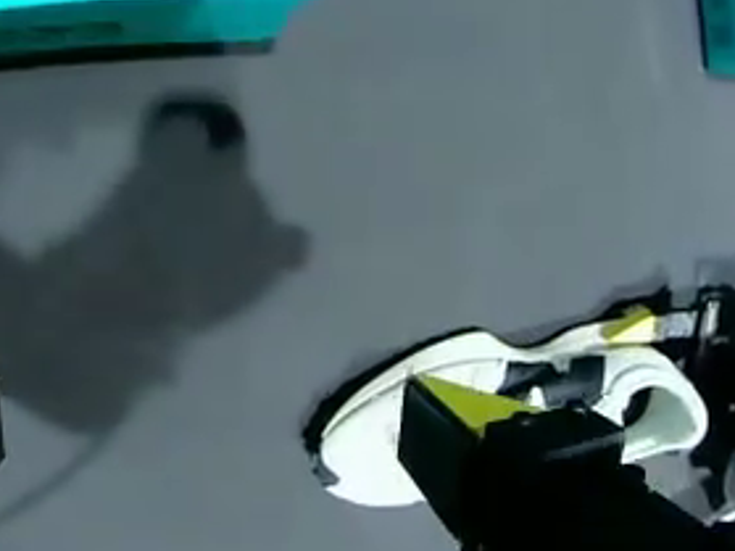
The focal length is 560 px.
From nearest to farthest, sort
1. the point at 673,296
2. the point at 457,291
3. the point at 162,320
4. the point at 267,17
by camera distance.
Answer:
1. the point at 267,17
2. the point at 162,320
3. the point at 457,291
4. the point at 673,296

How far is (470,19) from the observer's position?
0.342 metres

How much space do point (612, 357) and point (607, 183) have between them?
132 millimetres

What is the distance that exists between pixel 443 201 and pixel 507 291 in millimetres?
89

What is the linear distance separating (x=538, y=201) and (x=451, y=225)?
0.074 meters

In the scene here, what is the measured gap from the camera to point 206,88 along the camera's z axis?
11.97 inches

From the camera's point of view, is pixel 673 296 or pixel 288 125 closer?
pixel 288 125

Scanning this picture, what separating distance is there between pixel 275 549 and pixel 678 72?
51.9 centimetres

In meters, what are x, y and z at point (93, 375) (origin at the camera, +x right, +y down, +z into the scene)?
(-0.176, 0.072, 0.334)

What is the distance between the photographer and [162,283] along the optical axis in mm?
330

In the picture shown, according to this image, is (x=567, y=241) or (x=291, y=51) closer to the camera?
(x=291, y=51)

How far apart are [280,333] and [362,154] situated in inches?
4.99

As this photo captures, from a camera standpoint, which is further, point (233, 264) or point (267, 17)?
point (233, 264)

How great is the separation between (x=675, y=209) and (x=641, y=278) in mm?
68

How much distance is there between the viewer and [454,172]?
368mm

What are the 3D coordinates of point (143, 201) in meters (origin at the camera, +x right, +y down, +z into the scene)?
(-0.133, -0.043, 0.312)

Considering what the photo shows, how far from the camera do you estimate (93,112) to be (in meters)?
0.287

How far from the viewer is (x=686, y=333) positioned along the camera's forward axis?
0.407 m

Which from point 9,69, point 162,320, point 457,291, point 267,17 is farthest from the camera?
point 457,291

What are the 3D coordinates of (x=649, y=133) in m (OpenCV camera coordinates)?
(0.243, -0.104, 0.416)

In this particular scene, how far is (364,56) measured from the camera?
1.075 feet

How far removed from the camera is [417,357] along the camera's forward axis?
383mm

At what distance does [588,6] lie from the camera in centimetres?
36.8
